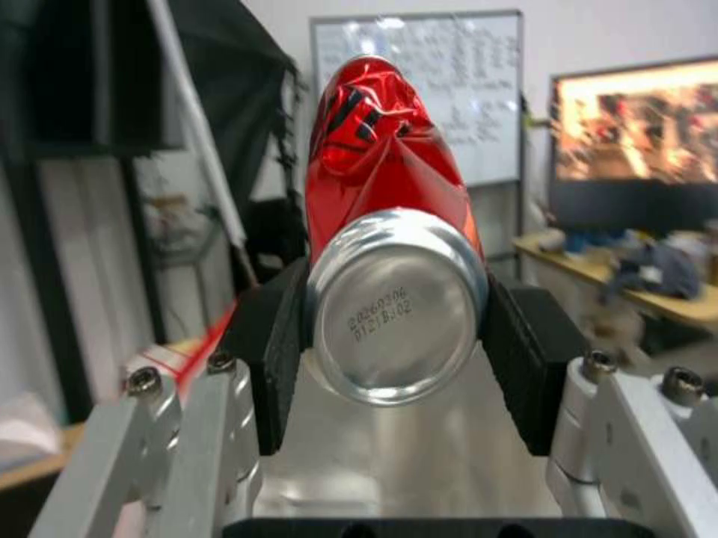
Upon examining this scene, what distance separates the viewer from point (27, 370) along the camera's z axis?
25.05 inches

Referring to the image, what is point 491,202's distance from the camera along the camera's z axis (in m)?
2.41

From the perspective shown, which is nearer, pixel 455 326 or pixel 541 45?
pixel 455 326

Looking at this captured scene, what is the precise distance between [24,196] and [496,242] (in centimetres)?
237.3

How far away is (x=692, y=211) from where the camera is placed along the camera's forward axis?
1.09m

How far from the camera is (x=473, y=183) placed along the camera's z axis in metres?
2.38

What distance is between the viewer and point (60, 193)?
0.59m

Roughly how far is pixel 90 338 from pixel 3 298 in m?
0.15

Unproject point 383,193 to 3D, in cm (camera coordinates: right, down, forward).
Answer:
(0.7, -1.7, 11.0)

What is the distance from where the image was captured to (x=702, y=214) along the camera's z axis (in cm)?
107.1

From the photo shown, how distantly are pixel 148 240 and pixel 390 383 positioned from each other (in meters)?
0.83

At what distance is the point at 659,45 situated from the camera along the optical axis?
2339 millimetres

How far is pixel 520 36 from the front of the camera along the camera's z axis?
2.33 metres

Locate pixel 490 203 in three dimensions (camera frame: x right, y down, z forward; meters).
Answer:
(0.855, -0.332, 2.408)

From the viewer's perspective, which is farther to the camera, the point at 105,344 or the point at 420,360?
the point at 105,344

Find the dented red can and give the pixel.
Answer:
[390, 225]

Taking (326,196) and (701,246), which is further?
(701,246)

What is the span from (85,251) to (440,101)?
81.87 inches
